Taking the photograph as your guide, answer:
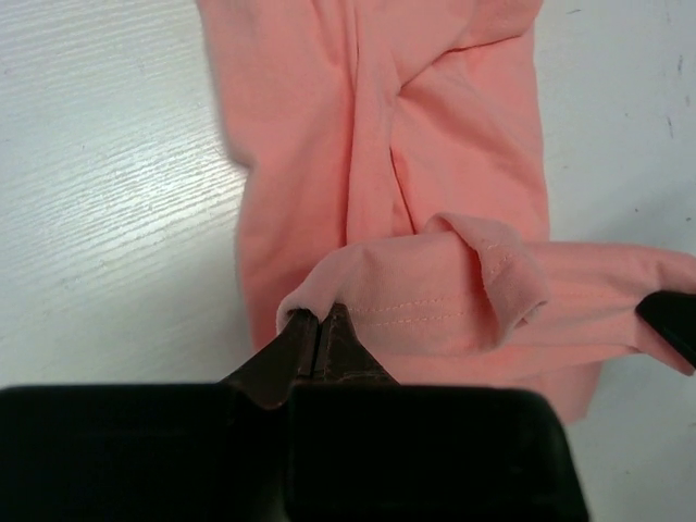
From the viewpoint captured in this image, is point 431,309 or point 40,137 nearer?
point 431,309

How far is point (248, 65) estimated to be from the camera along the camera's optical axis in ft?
0.64

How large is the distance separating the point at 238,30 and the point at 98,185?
0.322ft

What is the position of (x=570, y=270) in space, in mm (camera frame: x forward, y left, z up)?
(168, -91, -2)

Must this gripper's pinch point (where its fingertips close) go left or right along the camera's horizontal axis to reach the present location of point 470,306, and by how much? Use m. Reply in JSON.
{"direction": "right", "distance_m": 0.055}

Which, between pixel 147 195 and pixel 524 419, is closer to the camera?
pixel 524 419

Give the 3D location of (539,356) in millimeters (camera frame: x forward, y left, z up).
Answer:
(182, -86, -39)

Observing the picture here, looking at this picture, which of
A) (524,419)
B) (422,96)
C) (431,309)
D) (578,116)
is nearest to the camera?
(524,419)

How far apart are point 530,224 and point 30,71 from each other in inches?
10.63

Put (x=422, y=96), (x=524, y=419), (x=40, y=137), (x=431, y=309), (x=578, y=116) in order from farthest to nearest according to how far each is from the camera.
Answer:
1. (x=578, y=116)
2. (x=422, y=96)
3. (x=40, y=137)
4. (x=431, y=309)
5. (x=524, y=419)

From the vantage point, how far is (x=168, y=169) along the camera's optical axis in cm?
21.0

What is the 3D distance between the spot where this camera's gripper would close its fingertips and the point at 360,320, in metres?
0.01

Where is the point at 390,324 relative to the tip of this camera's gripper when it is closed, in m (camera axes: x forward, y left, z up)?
(0.006, -0.024, -0.005)

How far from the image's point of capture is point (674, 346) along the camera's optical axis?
17.2 centimetres

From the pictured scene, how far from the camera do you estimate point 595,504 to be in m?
0.31

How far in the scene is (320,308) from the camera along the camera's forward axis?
127 mm

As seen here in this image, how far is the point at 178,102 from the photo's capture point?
21.0 centimetres

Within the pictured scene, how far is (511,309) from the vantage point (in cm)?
15.1

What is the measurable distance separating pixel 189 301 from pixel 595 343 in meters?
0.19

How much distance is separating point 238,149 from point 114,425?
0.18 meters

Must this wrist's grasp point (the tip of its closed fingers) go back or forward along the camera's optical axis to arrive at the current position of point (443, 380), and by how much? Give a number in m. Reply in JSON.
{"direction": "forward", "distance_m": 0.024}

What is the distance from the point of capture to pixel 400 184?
0.741 feet

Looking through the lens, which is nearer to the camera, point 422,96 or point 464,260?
point 464,260

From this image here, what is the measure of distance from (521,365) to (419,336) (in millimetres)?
56

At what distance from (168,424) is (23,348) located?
0.21 metres

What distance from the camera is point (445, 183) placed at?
0.778 ft

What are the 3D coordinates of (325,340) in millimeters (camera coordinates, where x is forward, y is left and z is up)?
(106, 4, -19)
